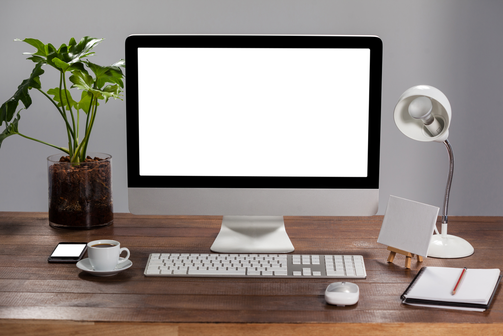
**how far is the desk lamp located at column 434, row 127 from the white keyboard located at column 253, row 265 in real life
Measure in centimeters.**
46

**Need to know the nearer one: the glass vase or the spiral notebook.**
spiral notebook

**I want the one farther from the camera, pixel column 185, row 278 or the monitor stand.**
monitor stand

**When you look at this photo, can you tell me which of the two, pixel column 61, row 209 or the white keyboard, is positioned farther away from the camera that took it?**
pixel column 61, row 209

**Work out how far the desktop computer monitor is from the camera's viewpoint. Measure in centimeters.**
132

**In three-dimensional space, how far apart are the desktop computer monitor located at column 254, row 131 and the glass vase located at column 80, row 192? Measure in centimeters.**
43

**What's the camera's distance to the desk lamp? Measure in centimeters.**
130

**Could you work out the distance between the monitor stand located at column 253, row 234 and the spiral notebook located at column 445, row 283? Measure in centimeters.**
41

